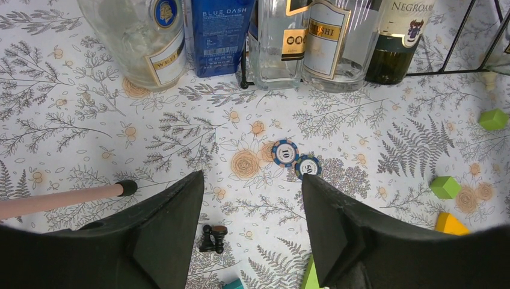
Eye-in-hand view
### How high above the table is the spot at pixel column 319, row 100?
It's 0.000 metres up.

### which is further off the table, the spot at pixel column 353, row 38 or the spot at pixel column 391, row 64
The spot at pixel column 353, row 38 is higher.

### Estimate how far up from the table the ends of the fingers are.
I'd estimate 0.206 metres.

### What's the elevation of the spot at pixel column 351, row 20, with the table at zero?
It's 0.120 metres up.

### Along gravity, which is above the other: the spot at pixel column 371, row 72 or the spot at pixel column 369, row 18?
It's the spot at pixel column 369, row 18.

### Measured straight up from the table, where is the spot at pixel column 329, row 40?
It's 0.100 metres up.

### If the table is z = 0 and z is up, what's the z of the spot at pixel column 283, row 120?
Its height is 0.000 metres.

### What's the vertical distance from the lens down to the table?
The camera is at 0.354 metres.

